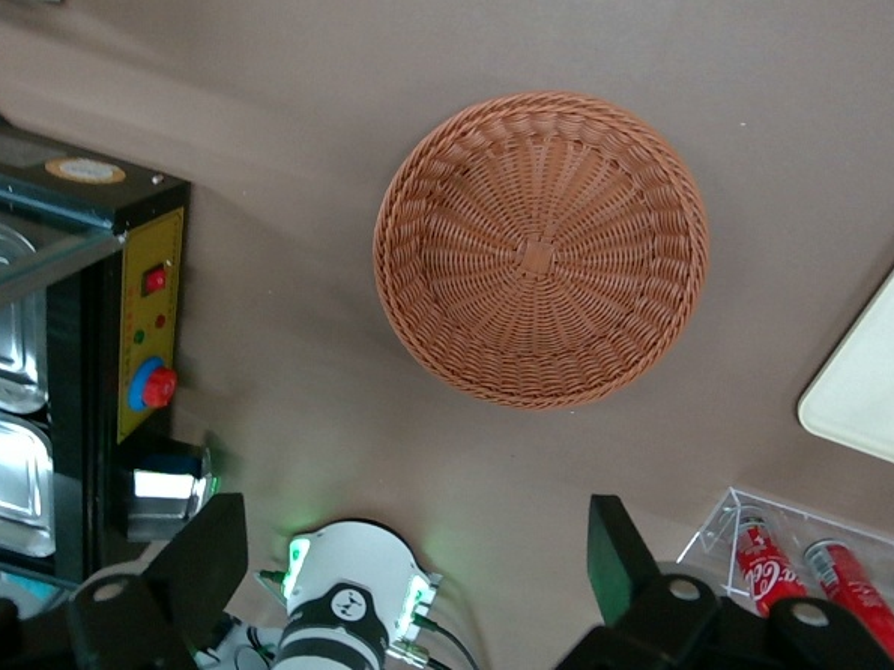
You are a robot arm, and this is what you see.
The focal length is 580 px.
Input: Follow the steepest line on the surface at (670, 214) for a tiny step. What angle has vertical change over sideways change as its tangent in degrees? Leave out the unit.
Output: 60
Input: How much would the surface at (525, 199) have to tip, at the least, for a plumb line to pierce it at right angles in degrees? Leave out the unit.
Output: 1
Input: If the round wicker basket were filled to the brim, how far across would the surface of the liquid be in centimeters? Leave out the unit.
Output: 27.2
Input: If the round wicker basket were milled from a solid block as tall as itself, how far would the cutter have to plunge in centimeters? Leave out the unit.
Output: 4.4
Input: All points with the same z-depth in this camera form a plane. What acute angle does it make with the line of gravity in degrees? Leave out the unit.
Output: 63
